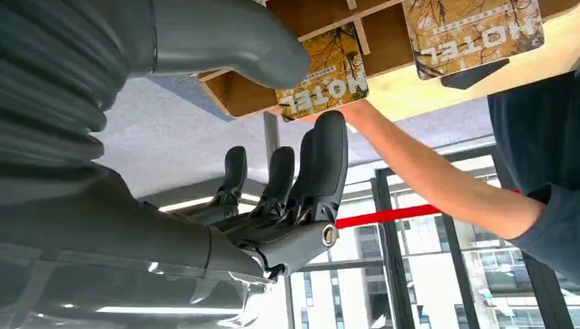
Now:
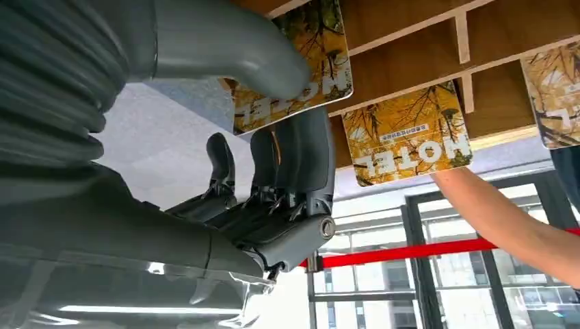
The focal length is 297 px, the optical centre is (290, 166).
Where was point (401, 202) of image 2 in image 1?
[371, 175]
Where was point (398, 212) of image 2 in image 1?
[368, 185]
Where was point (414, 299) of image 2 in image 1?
[383, 267]
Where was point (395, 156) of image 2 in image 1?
[311, 94]
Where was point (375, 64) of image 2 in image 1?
[288, 13]
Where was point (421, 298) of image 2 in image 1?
[389, 265]
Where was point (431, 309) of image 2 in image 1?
[397, 275]
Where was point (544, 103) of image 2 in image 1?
[419, 44]
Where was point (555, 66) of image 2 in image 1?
[426, 13]
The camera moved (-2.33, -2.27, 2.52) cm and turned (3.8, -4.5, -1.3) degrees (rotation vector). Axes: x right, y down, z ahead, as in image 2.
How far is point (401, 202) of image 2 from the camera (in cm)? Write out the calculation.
Same point in image 1: (371, 175)
Lens distortion: small
Corrected for the turn = (371, 175) rotated by (-3.8, 4.5, 1.3) degrees = (397, 197)
Parallax in y = 197 - 202 = -5 px, too small to triangulate
Depth by eye ≈ 242.2 cm
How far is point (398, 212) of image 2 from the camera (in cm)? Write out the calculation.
Same point in image 1: (368, 185)
Lens distortion: small
Corrected for the turn = (368, 185) rotated by (-3.8, 4.5, 1.3) degrees = (393, 208)
Parallax in x = 393 - 398 = -5 px, too small to triangulate
Depth by eye ≈ 243.4 cm
